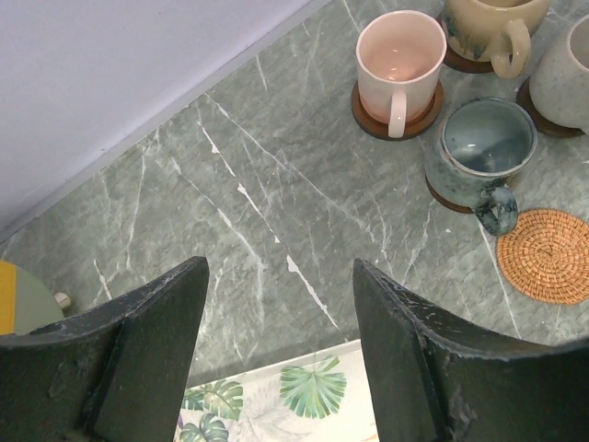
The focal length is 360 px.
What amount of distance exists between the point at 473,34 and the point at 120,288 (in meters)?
0.510

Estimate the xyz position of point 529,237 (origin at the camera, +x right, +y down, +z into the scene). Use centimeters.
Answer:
(24.5, 1.4, 37.1)

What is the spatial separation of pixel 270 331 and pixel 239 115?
0.288 meters

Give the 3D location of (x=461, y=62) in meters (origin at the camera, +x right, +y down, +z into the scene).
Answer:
(0.202, -0.194, 0.429)

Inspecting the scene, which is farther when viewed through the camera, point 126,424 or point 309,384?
point 309,384

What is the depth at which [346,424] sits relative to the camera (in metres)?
0.362

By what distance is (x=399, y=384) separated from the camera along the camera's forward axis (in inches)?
3.20

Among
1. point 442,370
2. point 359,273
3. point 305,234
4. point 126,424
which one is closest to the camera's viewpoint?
point 442,370

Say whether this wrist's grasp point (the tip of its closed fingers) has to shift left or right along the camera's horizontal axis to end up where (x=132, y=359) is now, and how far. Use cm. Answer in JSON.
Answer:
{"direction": "left", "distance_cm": 3.9}

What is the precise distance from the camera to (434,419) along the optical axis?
6.6 cm

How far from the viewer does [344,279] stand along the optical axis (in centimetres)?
40.7

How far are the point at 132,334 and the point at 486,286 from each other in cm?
37.7

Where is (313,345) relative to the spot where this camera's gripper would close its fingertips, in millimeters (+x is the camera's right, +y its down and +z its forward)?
(21, 115, 246)

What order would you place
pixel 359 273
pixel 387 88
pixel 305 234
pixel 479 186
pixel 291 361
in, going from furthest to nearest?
pixel 305 234 → pixel 291 361 → pixel 387 88 → pixel 479 186 → pixel 359 273

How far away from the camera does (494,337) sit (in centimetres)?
7.0

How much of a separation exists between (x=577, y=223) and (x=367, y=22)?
35.7 cm

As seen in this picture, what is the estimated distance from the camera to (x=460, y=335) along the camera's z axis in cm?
7.1

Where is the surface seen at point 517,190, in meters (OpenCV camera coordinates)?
(0.245, -0.036, 0.391)

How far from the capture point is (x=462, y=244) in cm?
38.9

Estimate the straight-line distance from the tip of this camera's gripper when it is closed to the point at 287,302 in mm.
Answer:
274

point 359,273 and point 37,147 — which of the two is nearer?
point 359,273

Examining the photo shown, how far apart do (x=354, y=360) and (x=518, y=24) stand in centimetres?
37.4

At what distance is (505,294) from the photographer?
36.7 centimetres

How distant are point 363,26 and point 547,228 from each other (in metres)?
0.344

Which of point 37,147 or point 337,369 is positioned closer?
point 337,369

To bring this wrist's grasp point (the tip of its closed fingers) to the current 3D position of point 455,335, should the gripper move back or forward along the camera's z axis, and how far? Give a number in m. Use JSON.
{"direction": "back", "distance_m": 0.078}

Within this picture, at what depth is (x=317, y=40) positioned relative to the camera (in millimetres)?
500
